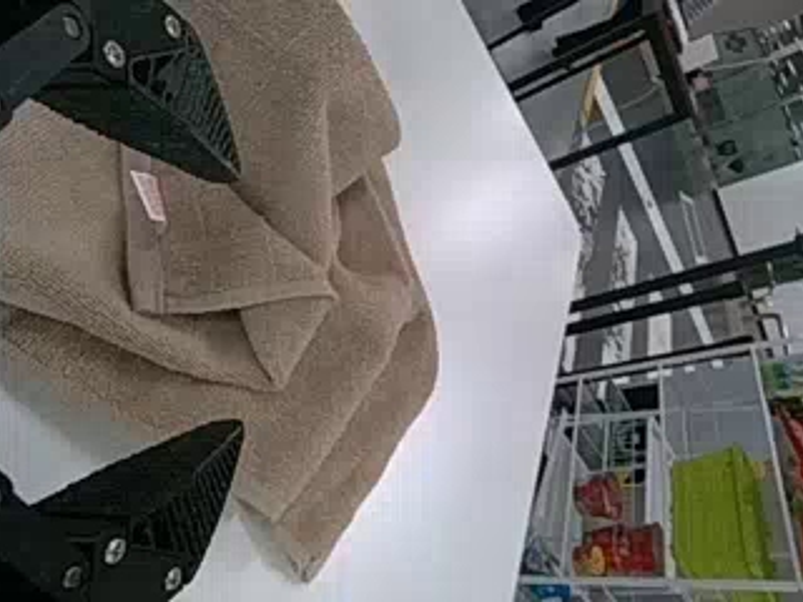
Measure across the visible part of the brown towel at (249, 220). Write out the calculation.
Actual size ≈ 23.1 cm
Opposite edges: (116, 414), (365, 53)
Size in the image = sqrt((365 - 116)^2 + (414 - 53)^2) = 439 px
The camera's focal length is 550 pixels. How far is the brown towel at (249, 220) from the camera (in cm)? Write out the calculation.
Depth = focal length * actual size / size in the image = 550 * 23.1 / 439 = 28.9 cm
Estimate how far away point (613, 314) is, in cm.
246.7
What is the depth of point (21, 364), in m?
0.224
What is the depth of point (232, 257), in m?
0.281
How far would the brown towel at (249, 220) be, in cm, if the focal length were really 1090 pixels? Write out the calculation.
Depth = focal length * actual size / size in the image = 1090 * 23.1 / 439 = 57.4 cm
